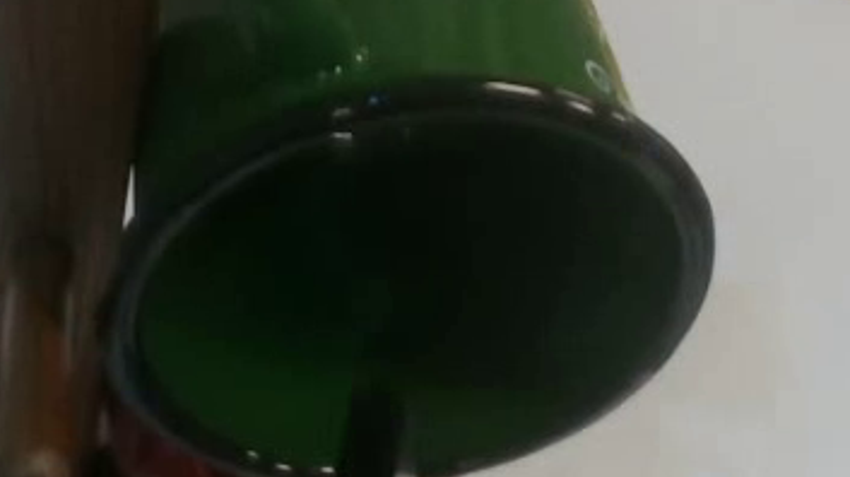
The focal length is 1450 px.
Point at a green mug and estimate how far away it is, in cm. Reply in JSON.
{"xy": [405, 189], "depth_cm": 24.7}
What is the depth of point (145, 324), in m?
0.204
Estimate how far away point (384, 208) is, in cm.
24.8
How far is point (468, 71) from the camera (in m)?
0.188
